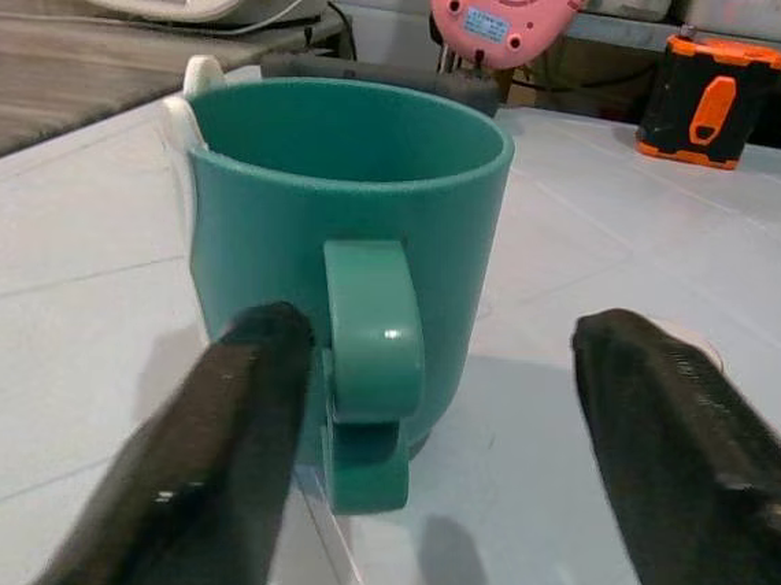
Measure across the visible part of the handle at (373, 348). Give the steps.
Physical span ~ 5.2 cm
Opposite edges: (372, 511), (374, 242)
Span in the image = sqrt((374 - 372)**2 + (511 - 242)**2) = 269 px
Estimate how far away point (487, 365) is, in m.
0.213
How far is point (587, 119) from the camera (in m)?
0.532
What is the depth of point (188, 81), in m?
0.146
